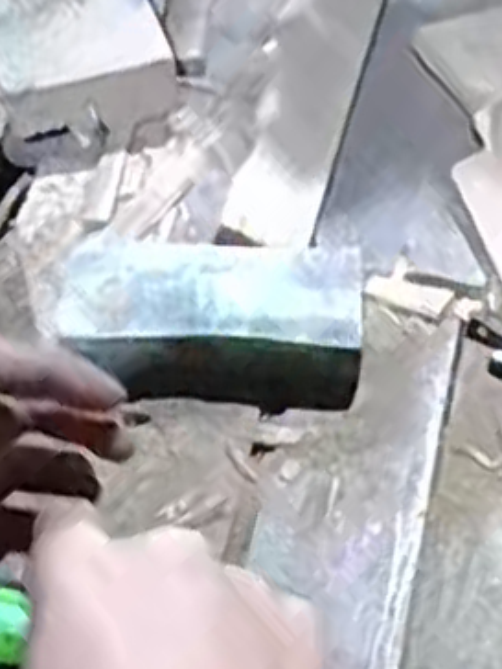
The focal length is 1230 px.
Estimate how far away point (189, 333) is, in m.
0.651
